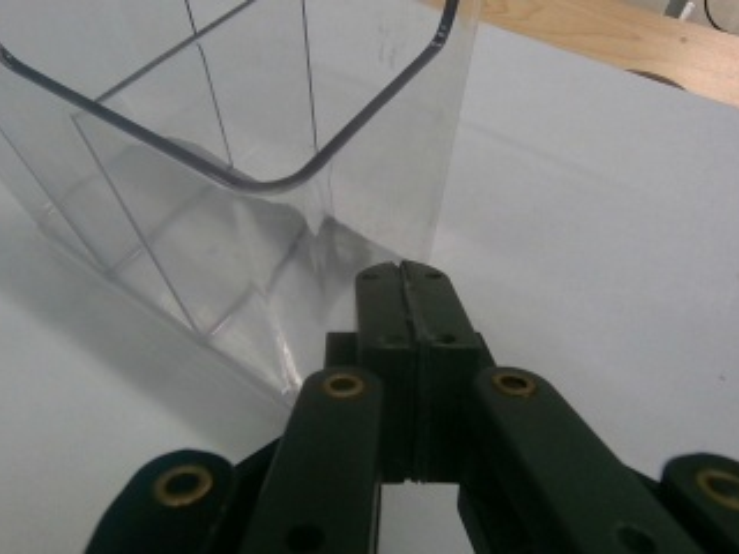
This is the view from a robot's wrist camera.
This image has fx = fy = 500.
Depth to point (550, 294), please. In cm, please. 15.4 centimeters, roughly.
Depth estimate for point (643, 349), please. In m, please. About 0.144 meters from the camera.
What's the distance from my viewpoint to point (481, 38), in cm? Roughly 23.2 centimeters from the viewpoint.
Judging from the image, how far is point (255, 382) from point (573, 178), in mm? Approximately 131 millimeters.
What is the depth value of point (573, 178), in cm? Roughly 18.2 centimeters from the viewpoint.
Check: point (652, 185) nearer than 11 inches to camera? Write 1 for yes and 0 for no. 1
